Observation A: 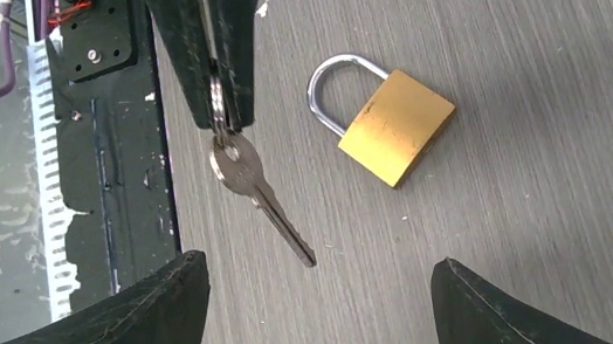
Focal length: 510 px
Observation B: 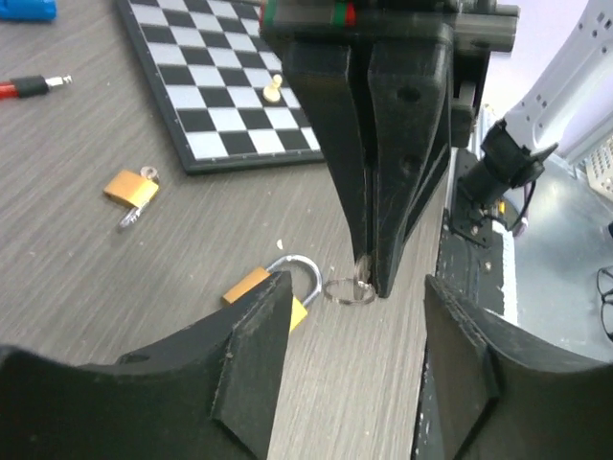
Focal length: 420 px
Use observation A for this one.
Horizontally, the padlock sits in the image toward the right.
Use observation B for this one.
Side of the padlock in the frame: left.
